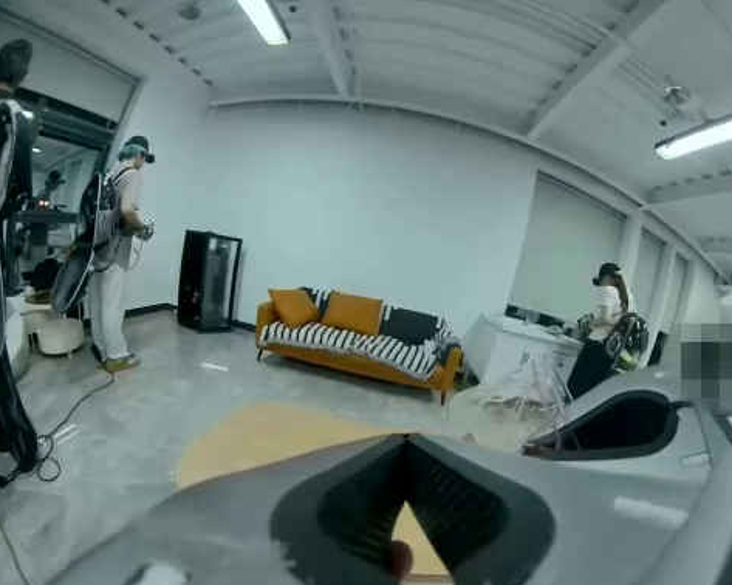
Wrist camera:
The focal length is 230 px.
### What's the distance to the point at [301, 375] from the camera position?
1.8 m.

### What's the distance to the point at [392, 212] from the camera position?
2.2 m.

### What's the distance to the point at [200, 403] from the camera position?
1.2 m.

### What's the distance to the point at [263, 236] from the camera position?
2.4 m.

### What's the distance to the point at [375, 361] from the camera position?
1.7 m.

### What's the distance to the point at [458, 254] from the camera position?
2.1 m.

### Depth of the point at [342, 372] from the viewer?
2.0 m.

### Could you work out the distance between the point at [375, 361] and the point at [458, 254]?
1.3 m.

